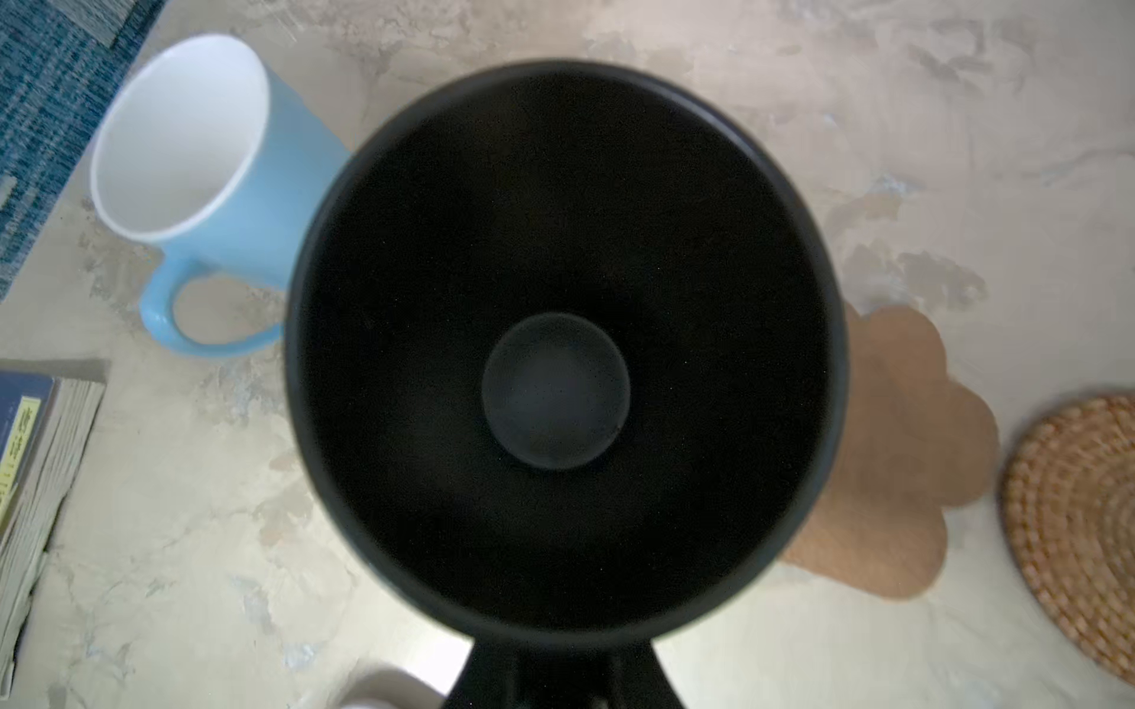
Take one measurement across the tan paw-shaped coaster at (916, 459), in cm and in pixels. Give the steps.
Physical span ≈ 11.4 cm
Edges: (867, 591), (936, 329)
Span in the image = sqrt((936 - 867)^2 + (591 - 329)^2) = 271 px
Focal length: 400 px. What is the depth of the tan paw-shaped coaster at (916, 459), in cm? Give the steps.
Distance = focal length * physical span / span in the image = 400 * 11.4 / 271 = 16.8 cm
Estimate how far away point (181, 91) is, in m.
0.170
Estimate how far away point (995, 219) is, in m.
0.194
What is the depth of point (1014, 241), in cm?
19.1
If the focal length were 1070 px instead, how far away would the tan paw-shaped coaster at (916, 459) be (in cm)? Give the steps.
Distance = focal length * physical span / span in the image = 1070 * 11.4 / 271 = 45.0 cm
